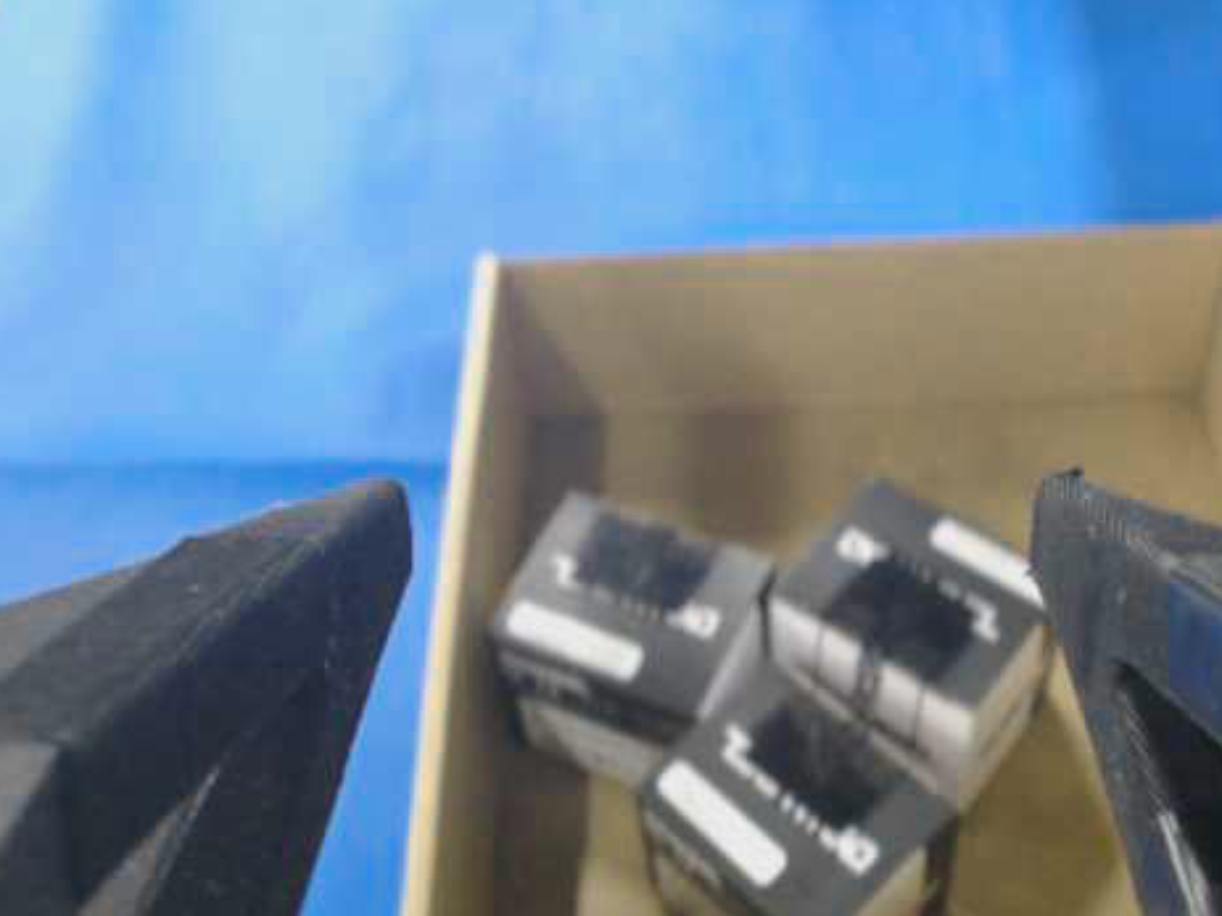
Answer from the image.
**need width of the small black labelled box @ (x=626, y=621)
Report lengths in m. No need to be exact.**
Looks like 0.06 m.

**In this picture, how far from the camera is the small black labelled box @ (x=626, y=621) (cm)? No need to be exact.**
About 42 cm.

